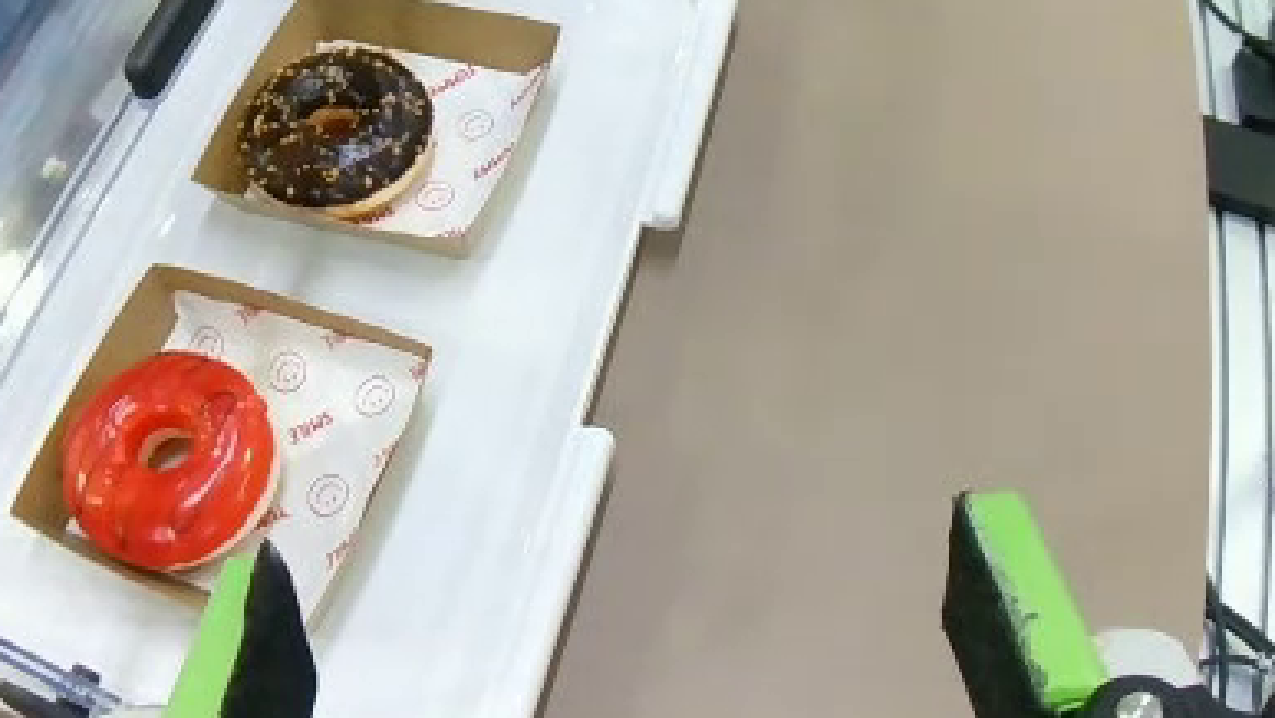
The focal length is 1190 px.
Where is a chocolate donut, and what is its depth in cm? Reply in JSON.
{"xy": [337, 126], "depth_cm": 55.1}
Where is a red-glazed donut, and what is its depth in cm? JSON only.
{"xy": [176, 515], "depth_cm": 44.0}
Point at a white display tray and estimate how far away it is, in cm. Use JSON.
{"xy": [446, 604], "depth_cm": 43.6}
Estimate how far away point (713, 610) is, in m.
0.43
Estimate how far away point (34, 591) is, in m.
0.46
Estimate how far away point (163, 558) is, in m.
0.44
